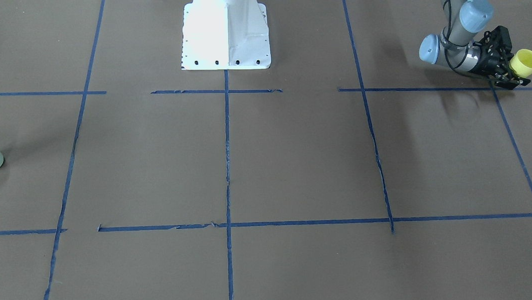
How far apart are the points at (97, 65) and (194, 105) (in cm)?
32.1
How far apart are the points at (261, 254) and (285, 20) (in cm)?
76.5
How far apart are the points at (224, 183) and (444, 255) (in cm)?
55.9
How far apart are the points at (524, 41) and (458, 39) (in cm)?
41.1
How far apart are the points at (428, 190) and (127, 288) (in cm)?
77.2
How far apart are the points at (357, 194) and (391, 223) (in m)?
0.108
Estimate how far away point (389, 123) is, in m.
0.979
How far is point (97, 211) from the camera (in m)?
0.838
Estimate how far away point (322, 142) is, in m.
0.943
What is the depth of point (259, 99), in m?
0.996
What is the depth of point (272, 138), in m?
0.936
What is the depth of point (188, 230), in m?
0.824
